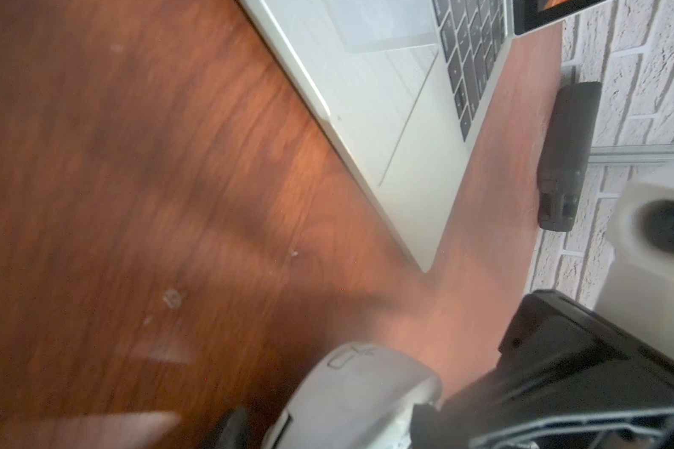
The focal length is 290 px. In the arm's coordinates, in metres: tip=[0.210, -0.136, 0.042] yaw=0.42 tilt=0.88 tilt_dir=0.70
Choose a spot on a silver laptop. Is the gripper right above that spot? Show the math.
Silver laptop: at (393, 60)
Spot straight below the gripper: (332, 415)
Offset right in the picture ≈ 0.070 m
Offset up in the picture ≈ 0.120 m
Picture right, in the arm's axes = (cos(yaw), sin(yaw)) = (cos(0.42), sin(0.42)) = (0.913, 0.408)
Picture up, in the arm's axes = (-sin(yaw), cos(yaw)) = (-0.408, 0.913)
Move = offset right × picture right + offset up × picture up = 0.070 × (0.913, 0.408) + 0.120 × (-0.408, 0.913) = (0.015, 0.138) m
Target = tip + move = (0.210, -0.136) + (0.015, 0.138) = (0.225, 0.002) m
Length of the move = √(0.015² + 0.138²) = 0.139 m
Lined up (within 0.02 m)? 0.139 ≥ 0.02, so no
